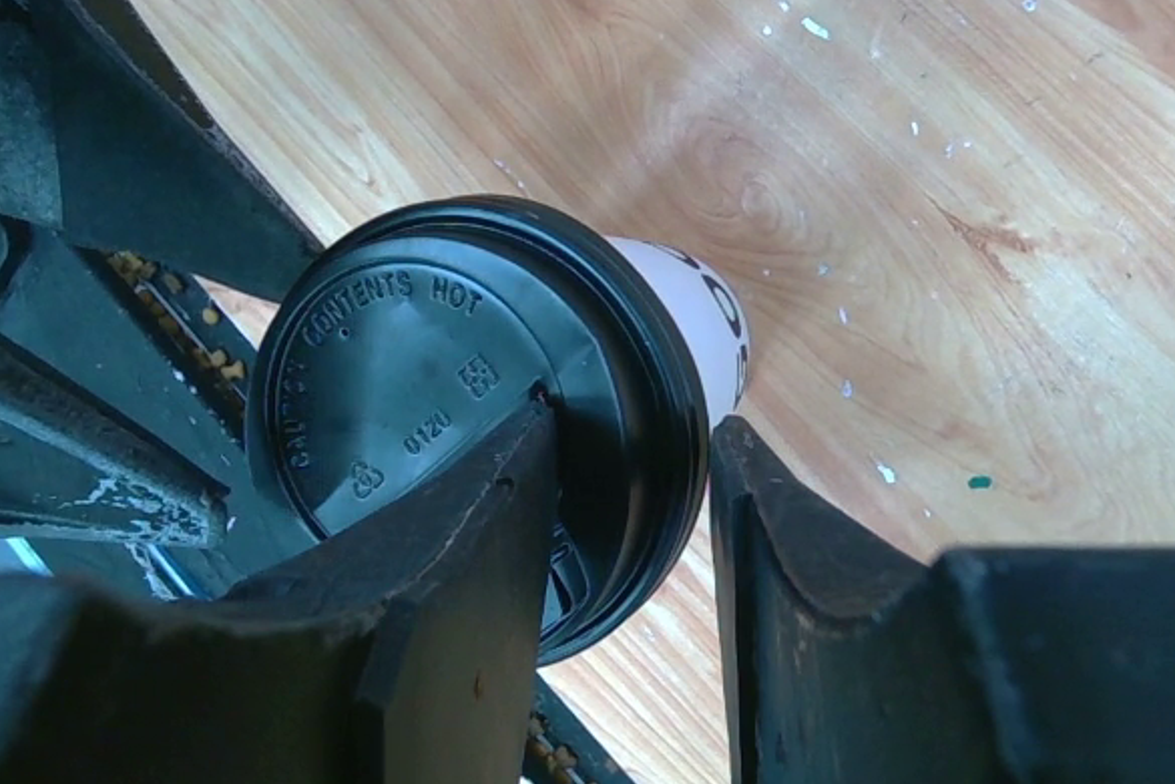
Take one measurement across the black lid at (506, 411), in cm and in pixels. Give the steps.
Real span ≈ 8.2 cm
Endpoints: (292, 292), (695, 517)
Apparent span = √((695 - 292)² + (517 - 292)²) = 462 px
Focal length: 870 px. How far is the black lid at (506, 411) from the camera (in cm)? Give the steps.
Depth = focal length × real span / apparent span = 870 × 8.2 / 462 = 15.4 cm
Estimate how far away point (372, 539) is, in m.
0.089
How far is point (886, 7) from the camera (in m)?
0.229
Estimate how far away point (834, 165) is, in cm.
23.9
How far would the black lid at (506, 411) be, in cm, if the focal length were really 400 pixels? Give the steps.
Depth = focal length × real span / apparent span = 400 × 8.2 / 462 = 7.1 cm
